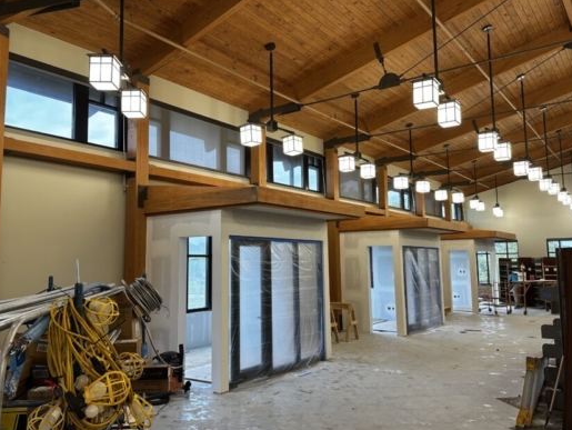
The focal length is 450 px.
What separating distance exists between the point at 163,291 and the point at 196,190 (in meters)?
1.59

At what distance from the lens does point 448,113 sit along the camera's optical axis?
569 centimetres

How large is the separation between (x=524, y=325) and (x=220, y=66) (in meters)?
9.84

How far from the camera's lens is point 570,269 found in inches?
176

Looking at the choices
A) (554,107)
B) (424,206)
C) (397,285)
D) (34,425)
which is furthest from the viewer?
(424,206)

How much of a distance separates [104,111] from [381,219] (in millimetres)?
6260

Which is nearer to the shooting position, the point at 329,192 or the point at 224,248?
the point at 224,248

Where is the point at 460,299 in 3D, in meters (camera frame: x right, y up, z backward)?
(5.73, -2.78, -15.21)

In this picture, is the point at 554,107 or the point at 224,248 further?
the point at 554,107

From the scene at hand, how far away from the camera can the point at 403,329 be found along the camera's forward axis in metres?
10.0

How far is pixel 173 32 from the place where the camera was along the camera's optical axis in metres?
6.50

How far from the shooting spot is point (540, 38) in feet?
27.8

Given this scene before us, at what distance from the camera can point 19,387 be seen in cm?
234

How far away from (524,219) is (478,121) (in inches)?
322

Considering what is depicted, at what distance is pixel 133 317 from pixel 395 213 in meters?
11.1

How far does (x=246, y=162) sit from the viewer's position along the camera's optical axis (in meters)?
8.94

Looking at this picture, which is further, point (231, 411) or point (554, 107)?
point (554, 107)

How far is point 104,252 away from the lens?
6.35 metres

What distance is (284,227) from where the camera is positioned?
22.8ft

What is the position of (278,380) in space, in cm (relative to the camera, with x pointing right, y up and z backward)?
(-11, -232, -637)

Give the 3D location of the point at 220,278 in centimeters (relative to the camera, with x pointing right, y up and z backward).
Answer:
(-85, -81, -579)

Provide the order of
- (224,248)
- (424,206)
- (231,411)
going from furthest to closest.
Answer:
(424,206) > (224,248) > (231,411)

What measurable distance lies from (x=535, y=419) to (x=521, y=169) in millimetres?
5341
